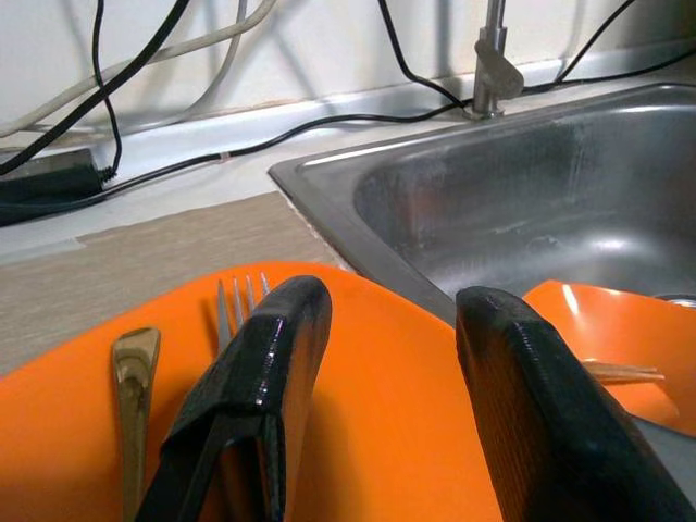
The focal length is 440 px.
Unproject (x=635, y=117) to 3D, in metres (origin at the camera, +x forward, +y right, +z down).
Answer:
(0.506, 0.327, -0.172)

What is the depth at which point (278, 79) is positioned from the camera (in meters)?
0.445

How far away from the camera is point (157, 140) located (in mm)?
409

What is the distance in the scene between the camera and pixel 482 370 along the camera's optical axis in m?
0.086

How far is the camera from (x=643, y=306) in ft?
1.362

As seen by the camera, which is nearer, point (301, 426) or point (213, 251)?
point (301, 426)

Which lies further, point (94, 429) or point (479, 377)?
point (94, 429)

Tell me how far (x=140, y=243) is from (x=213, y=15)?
0.235 metres

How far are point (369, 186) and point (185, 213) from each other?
155mm

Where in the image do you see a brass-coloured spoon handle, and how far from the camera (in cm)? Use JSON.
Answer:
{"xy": [132, 371], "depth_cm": 17.4}

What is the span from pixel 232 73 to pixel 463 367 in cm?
41.2

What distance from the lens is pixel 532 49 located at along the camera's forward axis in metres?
0.556

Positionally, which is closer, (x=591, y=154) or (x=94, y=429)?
(x=94, y=429)

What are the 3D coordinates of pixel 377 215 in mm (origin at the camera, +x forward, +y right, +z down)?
(400, 21, -44)

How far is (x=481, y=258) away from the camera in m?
0.514

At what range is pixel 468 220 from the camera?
48.5cm

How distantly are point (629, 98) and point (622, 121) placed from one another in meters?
0.047

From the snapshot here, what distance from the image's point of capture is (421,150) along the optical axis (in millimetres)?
427
